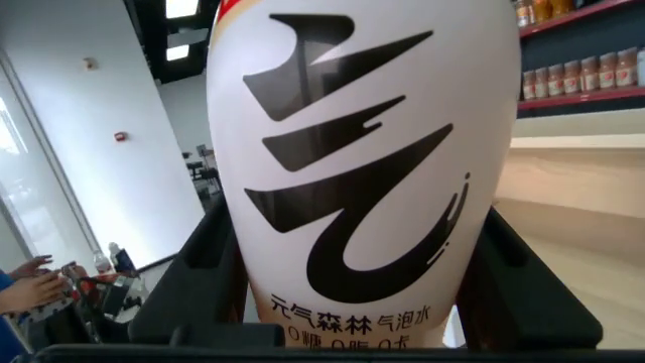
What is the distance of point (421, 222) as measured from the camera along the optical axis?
2.60 inches

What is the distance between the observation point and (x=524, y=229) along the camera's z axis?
59.5 centimetres

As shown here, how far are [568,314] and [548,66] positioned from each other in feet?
7.687

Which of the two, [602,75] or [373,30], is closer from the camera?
[373,30]

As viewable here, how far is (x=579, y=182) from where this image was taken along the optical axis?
0.578 m

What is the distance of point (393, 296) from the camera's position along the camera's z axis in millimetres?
74

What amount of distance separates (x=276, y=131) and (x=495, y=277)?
0.059 metres

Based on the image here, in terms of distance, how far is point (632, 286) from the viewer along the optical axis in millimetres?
398

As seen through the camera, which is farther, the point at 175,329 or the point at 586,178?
the point at 586,178

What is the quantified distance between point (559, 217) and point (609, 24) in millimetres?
1646

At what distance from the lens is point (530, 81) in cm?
192.9

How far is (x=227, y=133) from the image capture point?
0.216 ft

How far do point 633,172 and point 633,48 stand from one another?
158.4 centimetres

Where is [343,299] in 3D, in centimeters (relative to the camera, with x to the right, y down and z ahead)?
(0.5, 2.7, 7.4)

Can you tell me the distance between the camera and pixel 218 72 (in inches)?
2.51

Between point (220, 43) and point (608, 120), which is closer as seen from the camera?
point (220, 43)

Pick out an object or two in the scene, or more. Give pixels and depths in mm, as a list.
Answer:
- bottle (363, 171): 60 mm

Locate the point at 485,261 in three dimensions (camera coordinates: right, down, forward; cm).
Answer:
(4.0, 2.0, 7.9)
